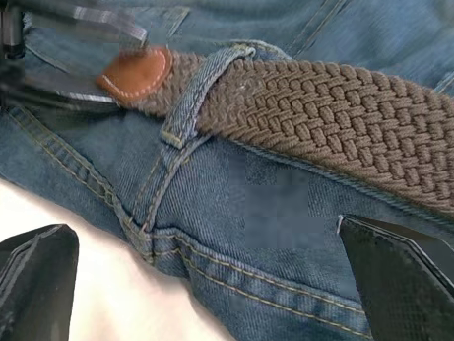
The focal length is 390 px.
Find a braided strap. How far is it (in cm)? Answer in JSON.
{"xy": [380, 129], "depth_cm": 13.8}
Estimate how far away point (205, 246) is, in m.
0.153
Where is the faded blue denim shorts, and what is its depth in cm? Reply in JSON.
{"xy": [227, 216], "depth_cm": 15.8}
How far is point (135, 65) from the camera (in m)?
0.194
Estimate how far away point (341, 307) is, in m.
0.131
